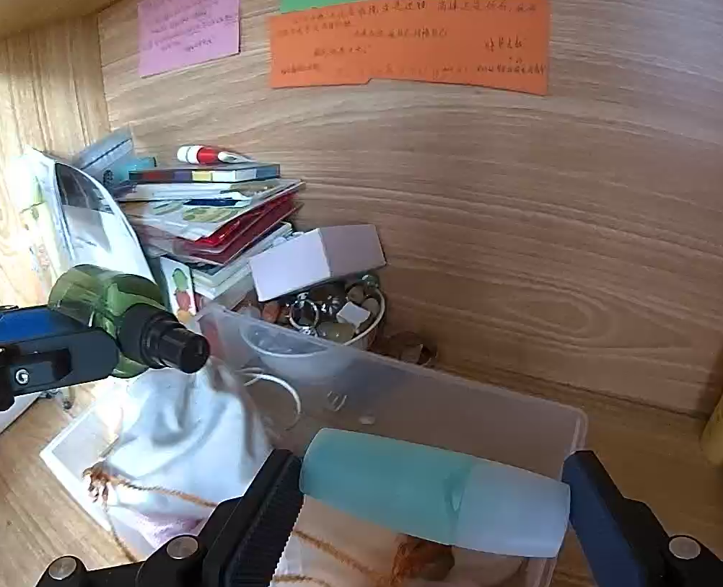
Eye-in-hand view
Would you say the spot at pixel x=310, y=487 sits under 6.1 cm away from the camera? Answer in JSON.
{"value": false}
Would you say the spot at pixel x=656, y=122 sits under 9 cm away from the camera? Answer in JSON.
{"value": false}
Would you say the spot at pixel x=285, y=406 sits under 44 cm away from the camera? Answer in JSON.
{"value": true}
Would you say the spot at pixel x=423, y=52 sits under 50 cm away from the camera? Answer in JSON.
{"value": true}
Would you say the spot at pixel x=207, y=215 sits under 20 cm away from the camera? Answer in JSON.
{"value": false}
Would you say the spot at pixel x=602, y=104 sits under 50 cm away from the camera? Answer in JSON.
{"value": true}
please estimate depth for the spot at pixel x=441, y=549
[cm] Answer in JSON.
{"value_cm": 16.7}
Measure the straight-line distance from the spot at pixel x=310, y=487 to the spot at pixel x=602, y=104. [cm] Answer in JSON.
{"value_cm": 25.0}
